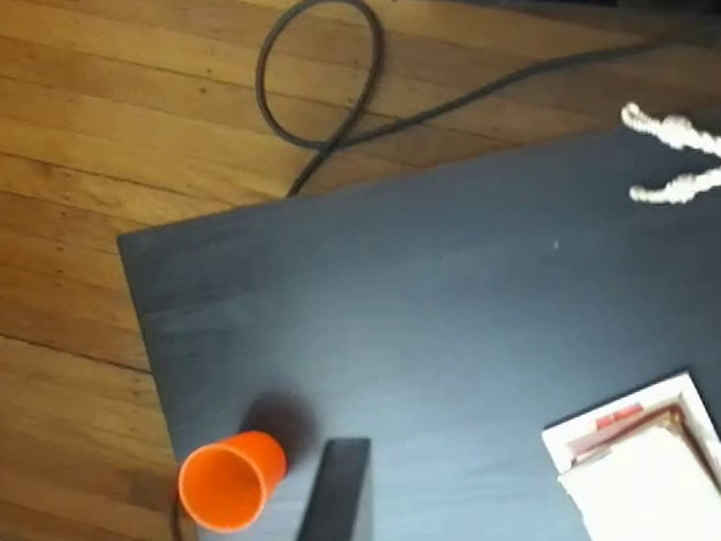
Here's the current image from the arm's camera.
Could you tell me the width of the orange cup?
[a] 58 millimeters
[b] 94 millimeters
b
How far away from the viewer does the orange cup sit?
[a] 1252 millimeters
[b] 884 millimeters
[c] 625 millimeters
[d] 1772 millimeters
b
